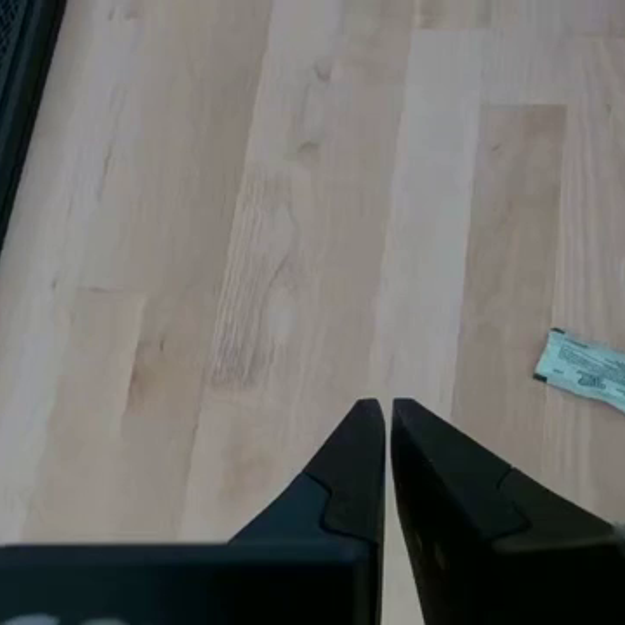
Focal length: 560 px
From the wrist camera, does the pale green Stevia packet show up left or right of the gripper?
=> right
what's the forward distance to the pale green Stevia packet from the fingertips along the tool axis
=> 165 mm
